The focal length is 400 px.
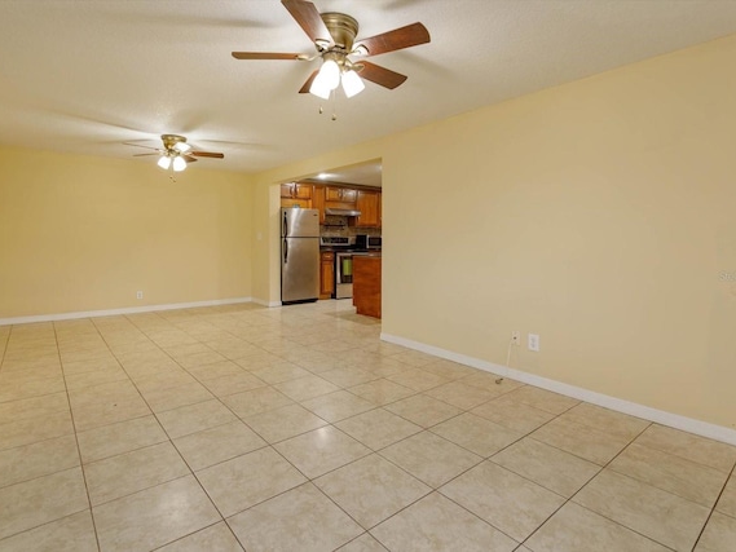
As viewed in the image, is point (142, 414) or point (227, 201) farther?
point (227, 201)

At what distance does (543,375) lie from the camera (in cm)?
307

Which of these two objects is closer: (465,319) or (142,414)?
(142,414)

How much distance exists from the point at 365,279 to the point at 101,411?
3.78m

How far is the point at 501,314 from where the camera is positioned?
3310mm

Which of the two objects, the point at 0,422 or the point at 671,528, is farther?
the point at 0,422

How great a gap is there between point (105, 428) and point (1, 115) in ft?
10.3

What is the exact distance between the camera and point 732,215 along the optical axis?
2.24 meters

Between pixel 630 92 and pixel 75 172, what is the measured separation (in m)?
6.13

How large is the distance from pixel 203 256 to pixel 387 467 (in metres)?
5.36

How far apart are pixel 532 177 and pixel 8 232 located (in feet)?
19.5

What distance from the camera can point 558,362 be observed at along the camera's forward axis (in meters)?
2.98

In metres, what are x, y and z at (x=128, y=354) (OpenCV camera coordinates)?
(-2.32, 0.77, 3.76)

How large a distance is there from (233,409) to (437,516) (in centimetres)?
153

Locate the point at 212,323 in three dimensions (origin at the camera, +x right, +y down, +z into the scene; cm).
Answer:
(-205, 63, 514)

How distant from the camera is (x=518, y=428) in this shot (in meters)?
2.41

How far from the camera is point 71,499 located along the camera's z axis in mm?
1662

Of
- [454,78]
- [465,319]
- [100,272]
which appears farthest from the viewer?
[100,272]

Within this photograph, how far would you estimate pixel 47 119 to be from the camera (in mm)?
3563

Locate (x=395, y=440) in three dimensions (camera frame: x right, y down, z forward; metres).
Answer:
(0.15, 0.92, 2.23)

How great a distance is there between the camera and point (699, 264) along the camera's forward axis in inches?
92.6

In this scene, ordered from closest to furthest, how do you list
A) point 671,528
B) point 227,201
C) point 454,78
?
point 671,528 → point 454,78 → point 227,201

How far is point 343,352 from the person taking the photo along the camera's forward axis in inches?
155
